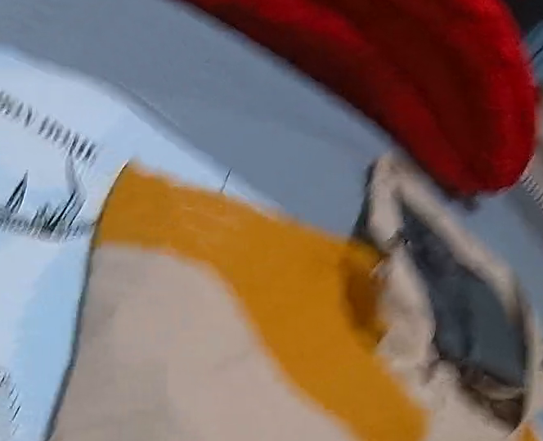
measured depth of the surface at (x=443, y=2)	0.500 metres
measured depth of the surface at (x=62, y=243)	0.259 metres
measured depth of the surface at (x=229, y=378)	0.238 metres
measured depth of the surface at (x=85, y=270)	0.256 metres
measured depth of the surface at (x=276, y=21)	0.556 metres
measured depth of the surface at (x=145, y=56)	0.431 metres
